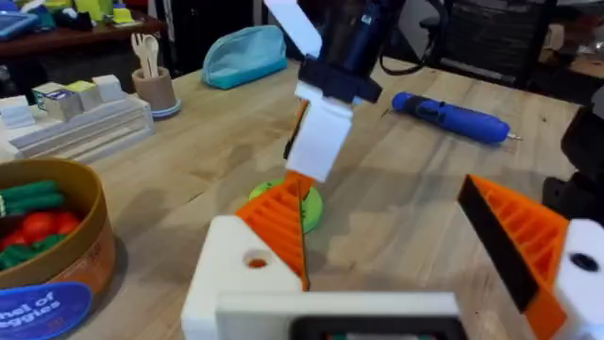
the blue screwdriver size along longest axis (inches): 9.2
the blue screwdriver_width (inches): 1.6
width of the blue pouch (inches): 3.9
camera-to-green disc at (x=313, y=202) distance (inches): 16.2
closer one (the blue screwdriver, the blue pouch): blue screwdriver
